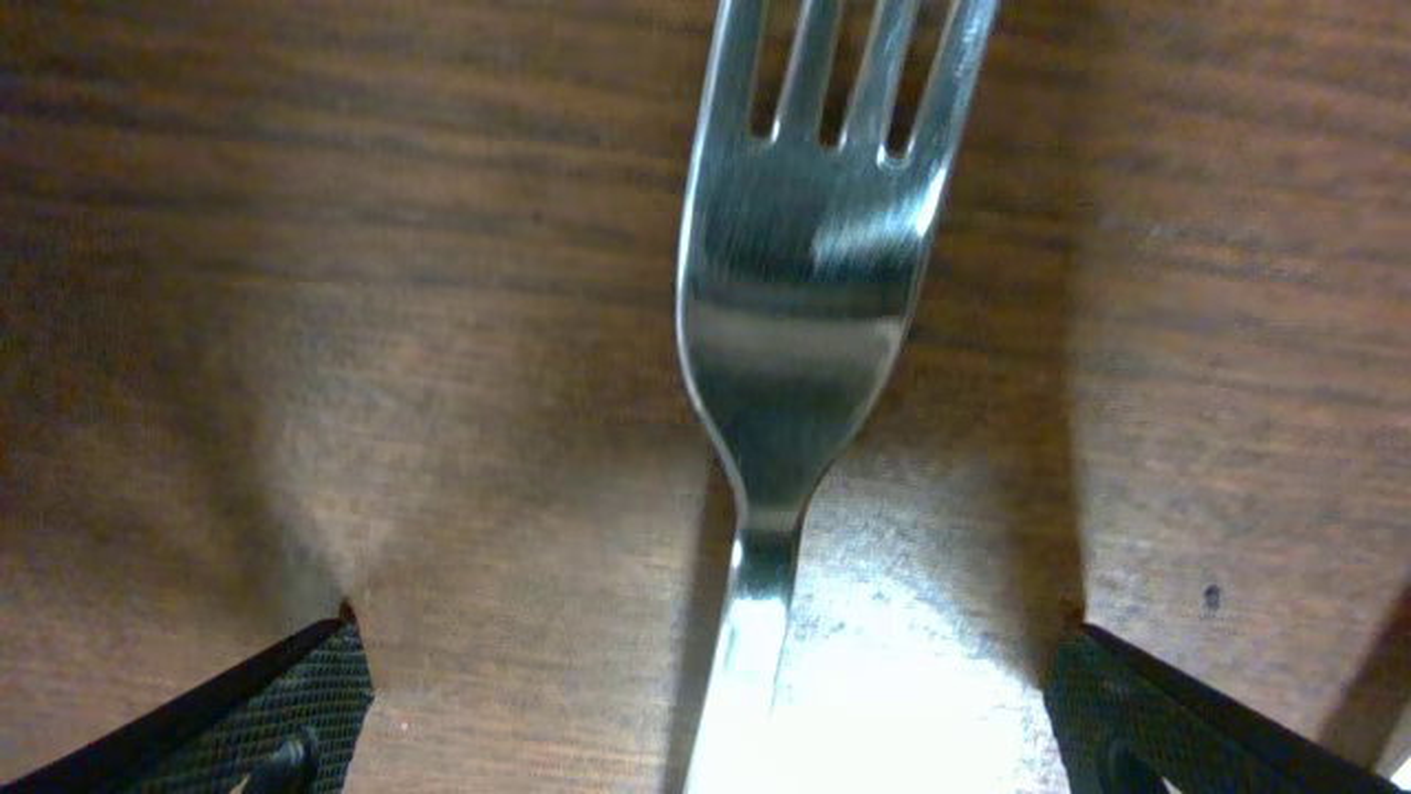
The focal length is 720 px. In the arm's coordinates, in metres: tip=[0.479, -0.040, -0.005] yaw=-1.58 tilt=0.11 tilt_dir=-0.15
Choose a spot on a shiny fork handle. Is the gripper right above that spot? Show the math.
Shiny fork handle: pixel (733, 742)
Where the gripper would land: (697, 648)
Gap right in the image ≈ 0.005 m
Gap up in the image ≈ -0.016 m
Image right, in the arm's axes = (cos(yaw), sin(yaw)) = (cos(-1.58), sin(-1.58)) = (-0.009, -1.000)
Image up, in the arm's axes = (-sin(yaw), cos(yaw)) = (1.000, -0.009)
Move = gap right * image right + gap up * image up = 0.005 * (-0.009, -1.000) + (-0.016) * (1.000, -0.009) = (-0.016, -0.005) m
New position = tip + move = (0.479, -0.040) + (-0.016, -0.005) = (0.463, -0.045) m
Distance to move = sqrt((-0.016)^2 + (-0.005)^2) = 0.017 m
Lined up (within 0.02 m)? 0.017 < 0.02, so yes
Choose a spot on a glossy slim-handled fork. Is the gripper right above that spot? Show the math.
Glossy slim-handled fork: pixel (810, 212)
Where the gripper would land: (697, 648)
Gap right in the image ≈ 0.011 m
Gap up in the image ≈ 0.058 m
Image right, in the arm's axes = (cos(yaw), sin(yaw)) = (cos(-1.58), sin(-1.58)) = (-0.009, -1.000)
Image up, in the arm's axes = (-sin(yaw), cos(yaw)) = (1.000, -0.009)
Move = gap right * image right + gap up * image up = 0.011 * (-0.009, -1.000) + 0.058 * (1.000, -0.009) = (0.058, -0.012) m
New position = tip + move = (0.479, -0.040) + (0.058, -0.012) = (0.537, -0.052) m
Distance to move = sqrt(0.058^2 + (-0.012)^2) = 0.059 m
Lined up (within 0.02 m)? 0.059 >= 0.02, so no
